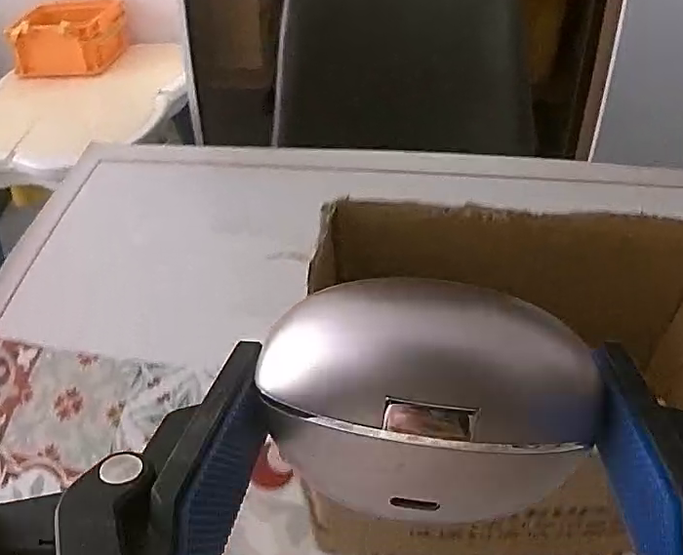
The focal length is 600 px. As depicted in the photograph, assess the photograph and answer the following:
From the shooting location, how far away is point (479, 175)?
60.2 centimetres

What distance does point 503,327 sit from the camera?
97mm

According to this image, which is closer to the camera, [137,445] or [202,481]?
[202,481]

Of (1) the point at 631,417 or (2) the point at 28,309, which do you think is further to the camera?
(2) the point at 28,309

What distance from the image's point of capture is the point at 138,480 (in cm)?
8.0

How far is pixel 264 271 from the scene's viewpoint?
51.2 cm

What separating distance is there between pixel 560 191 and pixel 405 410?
54.2cm

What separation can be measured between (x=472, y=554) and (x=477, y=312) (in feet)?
0.900

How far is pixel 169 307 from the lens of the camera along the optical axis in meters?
0.484

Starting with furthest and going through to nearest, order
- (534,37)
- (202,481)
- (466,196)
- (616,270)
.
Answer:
(534,37) → (466,196) → (616,270) → (202,481)

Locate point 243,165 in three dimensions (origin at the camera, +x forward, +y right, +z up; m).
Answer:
(0.628, -0.106, 0.117)

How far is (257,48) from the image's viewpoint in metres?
1.199

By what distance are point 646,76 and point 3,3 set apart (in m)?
1.733

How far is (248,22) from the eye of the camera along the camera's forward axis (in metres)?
1.162

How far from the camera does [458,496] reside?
0.335 ft

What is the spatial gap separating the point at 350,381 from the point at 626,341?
0.343 m

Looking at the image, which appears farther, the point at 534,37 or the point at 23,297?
the point at 534,37

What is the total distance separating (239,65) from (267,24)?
115mm

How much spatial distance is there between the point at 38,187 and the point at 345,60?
0.808 meters

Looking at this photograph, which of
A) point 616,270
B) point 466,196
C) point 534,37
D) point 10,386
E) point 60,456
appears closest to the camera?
point 616,270

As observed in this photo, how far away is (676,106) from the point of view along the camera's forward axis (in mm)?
979

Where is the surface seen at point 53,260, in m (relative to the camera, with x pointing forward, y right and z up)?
(0.526, -0.276, 0.008)

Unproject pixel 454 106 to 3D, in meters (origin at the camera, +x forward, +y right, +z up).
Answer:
(0.883, 0.171, 0.262)
